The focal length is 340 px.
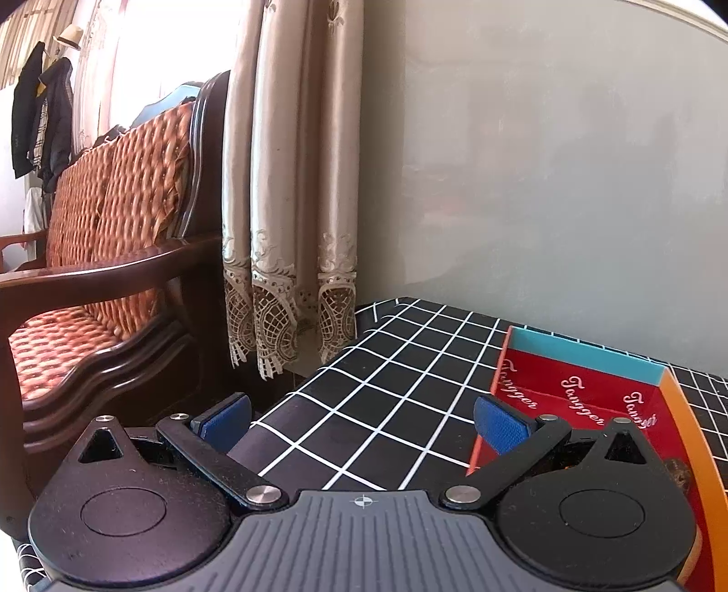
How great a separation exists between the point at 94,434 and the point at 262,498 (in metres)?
0.057

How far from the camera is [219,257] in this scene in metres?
0.545

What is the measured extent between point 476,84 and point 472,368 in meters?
0.398

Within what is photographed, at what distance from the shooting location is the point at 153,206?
1.789 ft

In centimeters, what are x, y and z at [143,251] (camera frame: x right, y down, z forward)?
(-36.2, -10.3, 46.7)

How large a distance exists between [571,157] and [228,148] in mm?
480

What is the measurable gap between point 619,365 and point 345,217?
40.2cm

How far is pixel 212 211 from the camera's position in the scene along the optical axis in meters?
0.541

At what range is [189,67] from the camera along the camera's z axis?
753 millimetres

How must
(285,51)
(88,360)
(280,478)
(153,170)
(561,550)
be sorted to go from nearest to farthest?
(561,550)
(280,478)
(285,51)
(88,360)
(153,170)

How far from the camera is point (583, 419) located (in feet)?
0.798

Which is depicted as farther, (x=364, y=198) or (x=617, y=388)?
(x=364, y=198)

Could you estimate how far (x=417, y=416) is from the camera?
10.13 inches

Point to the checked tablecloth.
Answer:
[387, 401]

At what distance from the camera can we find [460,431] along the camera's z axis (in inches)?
9.52

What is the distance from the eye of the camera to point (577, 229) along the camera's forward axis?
394mm

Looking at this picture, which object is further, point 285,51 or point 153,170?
point 153,170

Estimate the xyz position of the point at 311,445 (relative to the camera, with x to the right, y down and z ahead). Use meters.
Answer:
(-0.036, 0.092, 0.223)

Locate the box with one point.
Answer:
[683, 410]
